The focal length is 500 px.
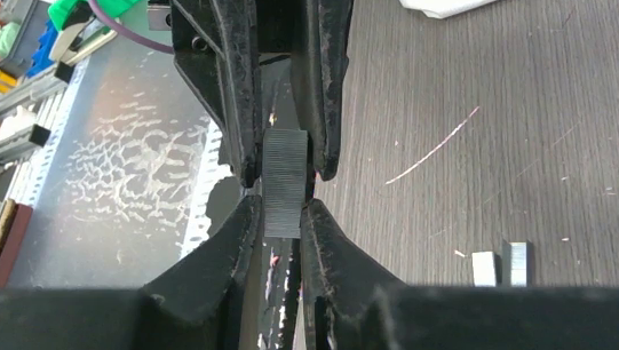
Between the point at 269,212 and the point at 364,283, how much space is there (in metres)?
0.06

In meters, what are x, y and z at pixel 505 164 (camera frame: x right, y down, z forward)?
(0.118, -0.007, 0.304)

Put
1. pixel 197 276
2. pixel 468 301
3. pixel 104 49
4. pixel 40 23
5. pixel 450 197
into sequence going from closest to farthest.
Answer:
pixel 468 301 → pixel 197 276 → pixel 450 197 → pixel 104 49 → pixel 40 23

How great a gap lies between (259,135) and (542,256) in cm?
20.4

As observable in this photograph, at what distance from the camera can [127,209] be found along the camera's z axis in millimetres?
530

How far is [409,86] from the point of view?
37.0 centimetres

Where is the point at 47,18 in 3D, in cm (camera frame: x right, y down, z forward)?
(-194.2, -115.6, 351.5)

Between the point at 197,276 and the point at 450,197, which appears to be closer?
the point at 197,276

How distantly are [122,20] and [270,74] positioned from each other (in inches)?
15.44

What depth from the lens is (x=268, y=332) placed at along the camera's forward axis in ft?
1.19

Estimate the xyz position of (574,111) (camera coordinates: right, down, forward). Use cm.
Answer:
(15.4, -3.7, 29.0)

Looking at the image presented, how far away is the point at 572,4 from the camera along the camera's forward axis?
0.32 meters

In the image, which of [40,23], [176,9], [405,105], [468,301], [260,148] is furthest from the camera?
[40,23]

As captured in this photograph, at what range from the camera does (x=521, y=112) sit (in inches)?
12.19

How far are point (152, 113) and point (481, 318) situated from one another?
0.58 m

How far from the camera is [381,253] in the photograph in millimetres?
331

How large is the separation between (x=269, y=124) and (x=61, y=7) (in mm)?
486

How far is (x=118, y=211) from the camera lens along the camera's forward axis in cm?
53.9

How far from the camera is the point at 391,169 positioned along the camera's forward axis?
0.35 metres

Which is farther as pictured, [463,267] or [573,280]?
[463,267]

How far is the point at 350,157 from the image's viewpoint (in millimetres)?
379

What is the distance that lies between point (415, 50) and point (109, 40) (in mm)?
545

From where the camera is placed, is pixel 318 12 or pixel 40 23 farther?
pixel 40 23
